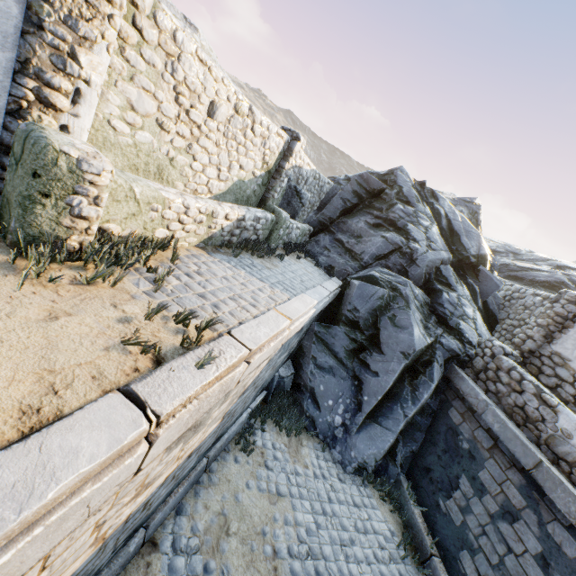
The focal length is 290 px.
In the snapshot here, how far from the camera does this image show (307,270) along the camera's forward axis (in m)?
8.96

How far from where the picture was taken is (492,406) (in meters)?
6.70

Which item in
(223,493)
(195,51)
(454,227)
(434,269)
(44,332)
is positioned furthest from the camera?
(454,227)

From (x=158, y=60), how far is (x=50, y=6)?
1368 mm

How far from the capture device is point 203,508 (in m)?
4.88

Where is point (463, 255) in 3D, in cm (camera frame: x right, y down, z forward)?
(611, -115, 1005)

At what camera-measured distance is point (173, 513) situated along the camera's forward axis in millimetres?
4598

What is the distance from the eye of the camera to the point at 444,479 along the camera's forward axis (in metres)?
6.82

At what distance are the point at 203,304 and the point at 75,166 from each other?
2.03 metres

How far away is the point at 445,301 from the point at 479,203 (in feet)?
37.9

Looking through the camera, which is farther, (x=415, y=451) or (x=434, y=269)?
(x=434, y=269)

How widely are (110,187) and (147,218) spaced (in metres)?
0.98

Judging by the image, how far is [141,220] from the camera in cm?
413

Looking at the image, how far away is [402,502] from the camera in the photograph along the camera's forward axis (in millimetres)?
7082

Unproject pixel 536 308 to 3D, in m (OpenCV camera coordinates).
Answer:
(7.25, 0.59, 8.39)

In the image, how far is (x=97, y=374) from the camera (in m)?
2.21

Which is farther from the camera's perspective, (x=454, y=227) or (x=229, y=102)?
(x=454, y=227)

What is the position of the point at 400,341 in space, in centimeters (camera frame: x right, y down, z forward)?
(307, 146, 784)

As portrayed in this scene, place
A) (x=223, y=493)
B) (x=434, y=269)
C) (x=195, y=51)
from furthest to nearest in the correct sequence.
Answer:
(x=434, y=269), (x=223, y=493), (x=195, y=51)

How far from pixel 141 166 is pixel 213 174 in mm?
1812

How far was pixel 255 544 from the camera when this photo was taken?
4805 millimetres

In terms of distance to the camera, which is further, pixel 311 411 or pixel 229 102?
pixel 311 411

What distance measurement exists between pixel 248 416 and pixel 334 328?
327 cm
